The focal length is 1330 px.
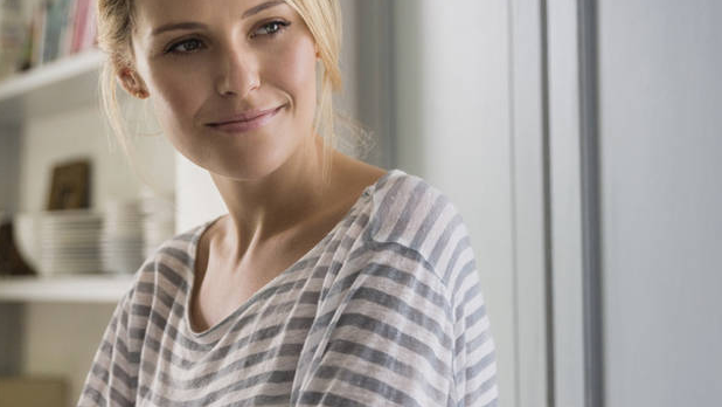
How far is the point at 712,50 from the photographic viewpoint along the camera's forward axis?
124cm

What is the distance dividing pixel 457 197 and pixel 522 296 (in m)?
0.17

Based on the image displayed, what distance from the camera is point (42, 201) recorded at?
3.13 metres

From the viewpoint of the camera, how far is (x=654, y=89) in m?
1.30

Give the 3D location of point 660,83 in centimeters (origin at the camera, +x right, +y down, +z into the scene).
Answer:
(29, -12, 129)

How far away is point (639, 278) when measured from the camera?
4.30 ft

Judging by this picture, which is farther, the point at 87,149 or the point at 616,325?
the point at 87,149

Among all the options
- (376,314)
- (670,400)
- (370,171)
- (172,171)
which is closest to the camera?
(376,314)

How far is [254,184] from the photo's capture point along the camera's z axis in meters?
1.07

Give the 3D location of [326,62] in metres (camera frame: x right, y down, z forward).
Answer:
(-0.03, -0.11, 1.07)

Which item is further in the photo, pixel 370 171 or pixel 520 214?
pixel 520 214

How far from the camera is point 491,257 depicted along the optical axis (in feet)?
4.90

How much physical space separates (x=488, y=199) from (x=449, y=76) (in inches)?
6.5

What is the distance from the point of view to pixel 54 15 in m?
2.66

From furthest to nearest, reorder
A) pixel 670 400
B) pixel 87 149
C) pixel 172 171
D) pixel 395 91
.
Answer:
pixel 87 149
pixel 172 171
pixel 395 91
pixel 670 400

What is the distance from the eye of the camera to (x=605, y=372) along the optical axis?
135 cm

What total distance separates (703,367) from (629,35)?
13.4 inches

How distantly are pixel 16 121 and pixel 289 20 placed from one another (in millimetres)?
2387

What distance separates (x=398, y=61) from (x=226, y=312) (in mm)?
674

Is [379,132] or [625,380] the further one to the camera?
[379,132]

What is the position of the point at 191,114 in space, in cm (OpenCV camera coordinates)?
(-13, -7, 102)

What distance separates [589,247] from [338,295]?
503 mm

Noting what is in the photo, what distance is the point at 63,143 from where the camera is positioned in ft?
9.94
